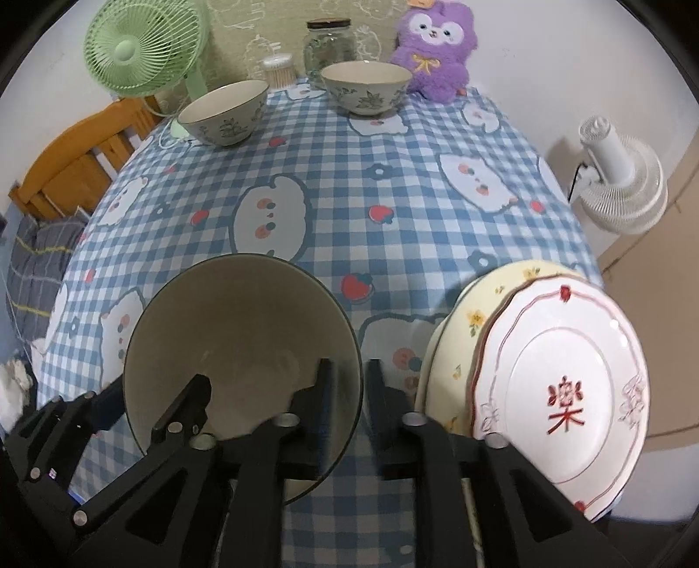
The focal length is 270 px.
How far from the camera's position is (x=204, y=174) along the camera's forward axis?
276 mm

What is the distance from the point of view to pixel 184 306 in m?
0.133

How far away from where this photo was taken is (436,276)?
0.205 m

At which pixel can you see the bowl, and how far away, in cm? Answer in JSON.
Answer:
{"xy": [245, 323], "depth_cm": 14.9}

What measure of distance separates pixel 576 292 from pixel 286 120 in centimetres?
40.0

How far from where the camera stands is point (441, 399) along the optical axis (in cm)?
12.9

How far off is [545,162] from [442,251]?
266 millimetres

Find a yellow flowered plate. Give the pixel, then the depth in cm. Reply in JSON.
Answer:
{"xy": [472, 315], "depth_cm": 14.7}

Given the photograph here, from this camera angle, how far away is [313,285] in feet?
0.411

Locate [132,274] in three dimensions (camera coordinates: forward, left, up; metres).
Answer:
(0.219, 0.229, 0.027)

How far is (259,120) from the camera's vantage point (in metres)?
0.274

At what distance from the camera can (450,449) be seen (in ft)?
0.202

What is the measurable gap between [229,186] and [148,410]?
0.799 feet

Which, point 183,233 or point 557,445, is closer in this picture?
point 557,445

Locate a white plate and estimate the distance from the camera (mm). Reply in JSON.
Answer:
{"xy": [563, 372], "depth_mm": 141}

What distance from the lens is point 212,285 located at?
0.136 m

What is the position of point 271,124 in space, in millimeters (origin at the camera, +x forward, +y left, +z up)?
(317, 109, 252)

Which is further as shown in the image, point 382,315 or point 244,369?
point 382,315

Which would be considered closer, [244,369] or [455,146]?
[244,369]

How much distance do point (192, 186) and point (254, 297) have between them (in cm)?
23.1
